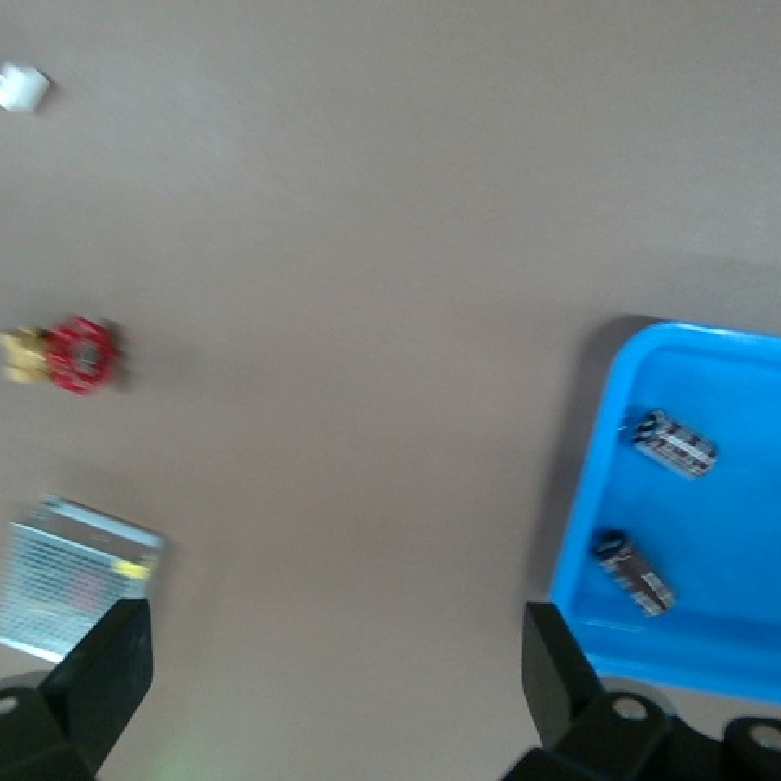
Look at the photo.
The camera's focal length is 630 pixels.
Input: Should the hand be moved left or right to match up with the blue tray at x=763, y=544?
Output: right
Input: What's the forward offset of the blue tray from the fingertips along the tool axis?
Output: 29.1 centimetres
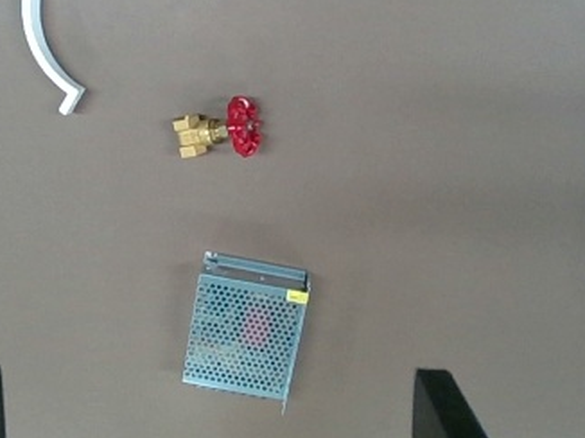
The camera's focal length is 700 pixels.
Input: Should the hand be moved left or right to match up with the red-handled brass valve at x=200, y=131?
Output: left
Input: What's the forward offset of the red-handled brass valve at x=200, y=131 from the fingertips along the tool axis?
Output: 44.4 centimetres
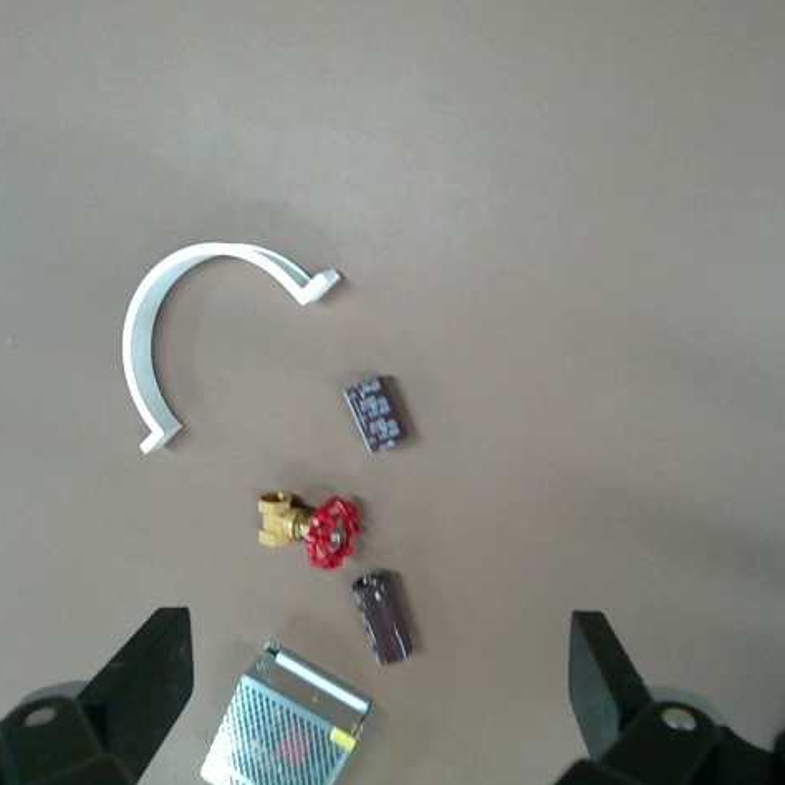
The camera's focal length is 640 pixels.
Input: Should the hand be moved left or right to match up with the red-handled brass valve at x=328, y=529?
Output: left
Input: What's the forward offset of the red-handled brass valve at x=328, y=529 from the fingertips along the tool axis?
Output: 27.2 centimetres
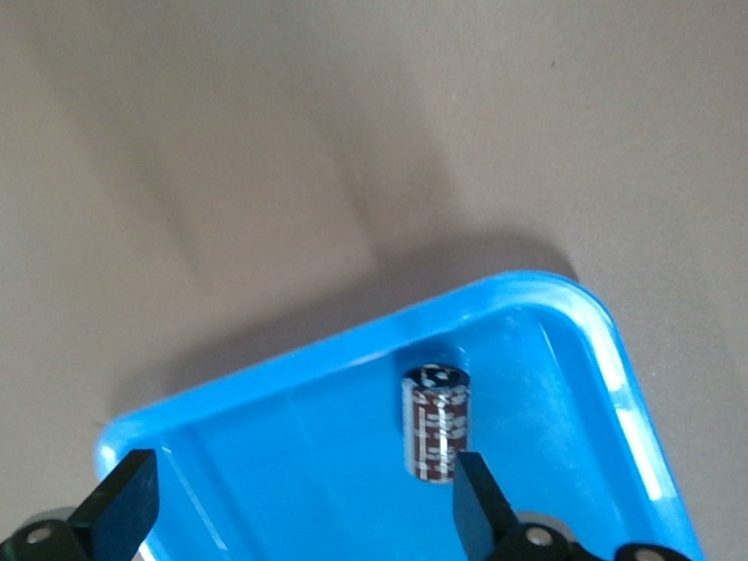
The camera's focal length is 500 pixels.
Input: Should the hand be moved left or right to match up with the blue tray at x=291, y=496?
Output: left
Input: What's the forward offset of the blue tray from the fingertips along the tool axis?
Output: 11.0 centimetres
